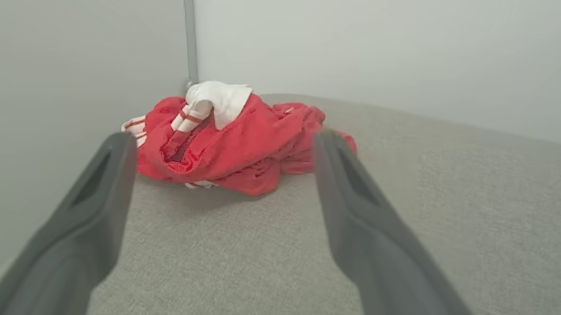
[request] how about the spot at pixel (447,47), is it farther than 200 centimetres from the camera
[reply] Nope
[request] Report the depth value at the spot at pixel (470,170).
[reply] ~40.1 centimetres
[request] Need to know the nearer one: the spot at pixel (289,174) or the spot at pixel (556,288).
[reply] The spot at pixel (556,288)
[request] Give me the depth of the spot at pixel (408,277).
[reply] ~7.1 centimetres
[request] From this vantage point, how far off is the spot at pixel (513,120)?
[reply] ~71.4 centimetres
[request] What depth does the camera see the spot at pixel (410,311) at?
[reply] ~6.7 centimetres
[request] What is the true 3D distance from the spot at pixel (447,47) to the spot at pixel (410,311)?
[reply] ~71.2 centimetres
